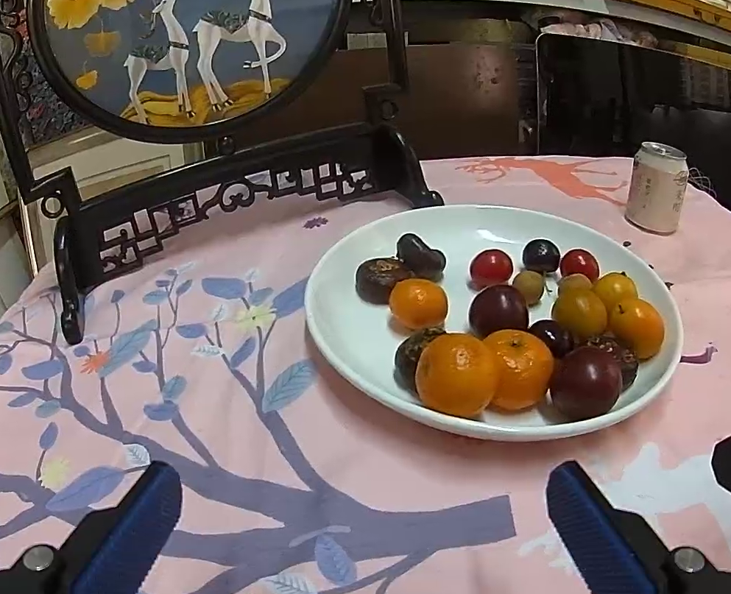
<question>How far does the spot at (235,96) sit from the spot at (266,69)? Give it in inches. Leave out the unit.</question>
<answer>1.6</answer>
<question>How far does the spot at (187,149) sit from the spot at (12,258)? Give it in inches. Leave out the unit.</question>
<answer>27.7</answer>
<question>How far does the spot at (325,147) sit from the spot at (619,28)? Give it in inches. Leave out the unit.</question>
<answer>46.6</answer>
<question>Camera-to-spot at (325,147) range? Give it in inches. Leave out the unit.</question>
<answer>17.8</answer>
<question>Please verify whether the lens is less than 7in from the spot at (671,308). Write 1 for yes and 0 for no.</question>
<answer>0</answer>
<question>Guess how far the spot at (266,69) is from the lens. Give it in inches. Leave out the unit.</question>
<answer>15.3</answer>
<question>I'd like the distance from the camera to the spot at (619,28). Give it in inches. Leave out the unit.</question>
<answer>40.3</answer>
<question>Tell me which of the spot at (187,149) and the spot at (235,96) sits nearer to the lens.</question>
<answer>spot at (235,96)</answer>
